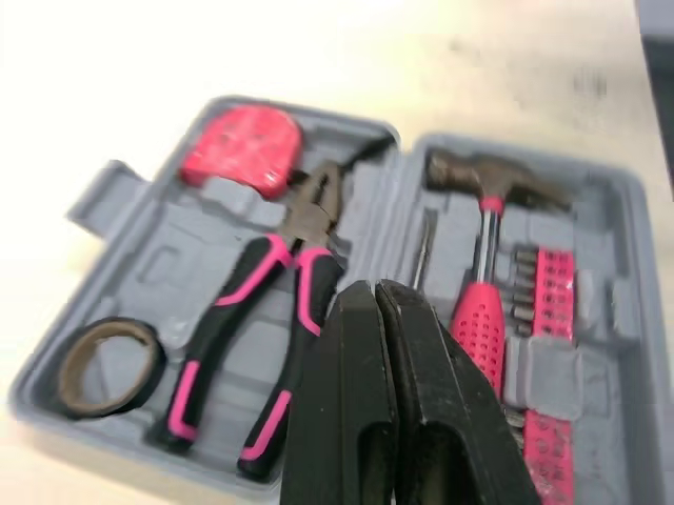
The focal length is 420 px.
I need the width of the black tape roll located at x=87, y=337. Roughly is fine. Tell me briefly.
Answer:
roughly 0.04 m
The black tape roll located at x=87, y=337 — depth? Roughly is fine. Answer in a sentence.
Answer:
It's about 0.17 m away.
